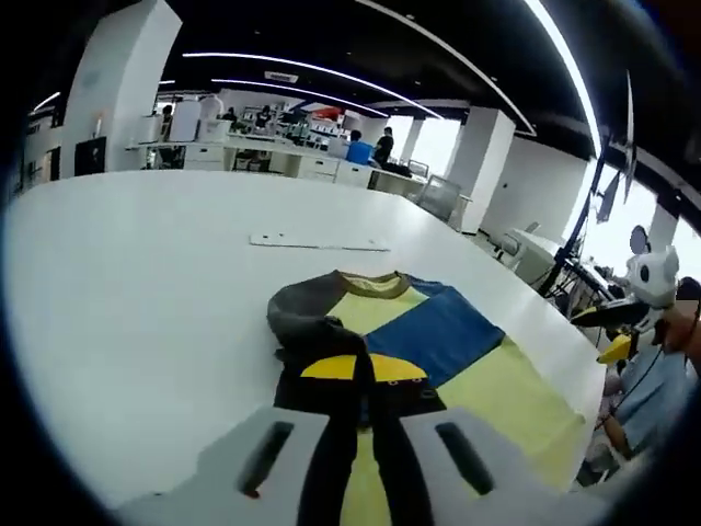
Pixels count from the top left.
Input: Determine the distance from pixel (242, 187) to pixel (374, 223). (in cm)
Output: I'd say 42.5 cm.
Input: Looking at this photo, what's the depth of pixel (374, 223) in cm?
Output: About 65.4 cm from the camera.
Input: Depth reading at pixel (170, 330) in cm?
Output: It's roughly 17.4 cm from the lens.
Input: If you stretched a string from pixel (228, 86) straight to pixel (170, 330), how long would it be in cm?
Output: About 725.4 cm, straight-line.
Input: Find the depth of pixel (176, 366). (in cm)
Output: 14.6 cm from the camera.
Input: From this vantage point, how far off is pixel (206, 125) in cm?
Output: 148.1 cm.
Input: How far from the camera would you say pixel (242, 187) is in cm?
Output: Around 63.2 cm.
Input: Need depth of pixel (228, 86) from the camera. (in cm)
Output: Close to 427.5 cm.
